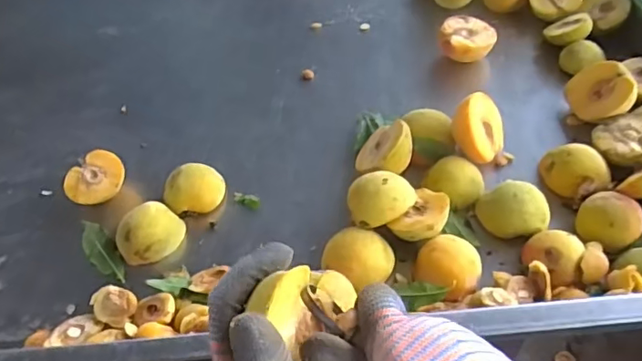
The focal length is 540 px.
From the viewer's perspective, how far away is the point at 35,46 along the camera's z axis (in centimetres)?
76.9

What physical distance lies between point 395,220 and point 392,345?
0.814ft

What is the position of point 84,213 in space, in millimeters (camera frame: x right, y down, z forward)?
(-250, 35, 569)

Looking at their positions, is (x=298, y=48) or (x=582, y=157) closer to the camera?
(x=582, y=157)

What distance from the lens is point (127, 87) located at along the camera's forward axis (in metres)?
0.700

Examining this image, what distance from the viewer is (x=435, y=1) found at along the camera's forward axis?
2.428 feet

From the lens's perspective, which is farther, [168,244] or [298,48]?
[298,48]

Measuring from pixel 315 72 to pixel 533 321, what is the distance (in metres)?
0.412

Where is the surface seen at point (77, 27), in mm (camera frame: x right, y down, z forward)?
(-353, -222, 783)

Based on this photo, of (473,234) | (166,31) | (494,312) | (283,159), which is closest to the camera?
(494,312)

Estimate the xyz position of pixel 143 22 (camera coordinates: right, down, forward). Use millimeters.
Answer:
(-257, -230, 781)

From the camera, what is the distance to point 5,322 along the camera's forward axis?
49.8cm

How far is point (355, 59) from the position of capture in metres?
0.693

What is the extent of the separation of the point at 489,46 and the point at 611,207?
0.835 feet

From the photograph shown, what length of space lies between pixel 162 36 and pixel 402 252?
479 mm

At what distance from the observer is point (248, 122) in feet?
2.125

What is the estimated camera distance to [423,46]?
690 mm

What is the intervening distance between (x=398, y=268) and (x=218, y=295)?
9.80 inches

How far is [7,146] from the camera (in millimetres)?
648

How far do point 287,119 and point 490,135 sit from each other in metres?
0.231

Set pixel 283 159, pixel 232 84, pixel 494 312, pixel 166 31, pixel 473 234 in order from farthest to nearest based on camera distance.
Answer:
pixel 166 31 → pixel 232 84 → pixel 283 159 → pixel 473 234 → pixel 494 312

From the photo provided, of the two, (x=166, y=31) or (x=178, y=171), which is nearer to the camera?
(x=178, y=171)

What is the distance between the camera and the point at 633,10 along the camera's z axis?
0.638 m
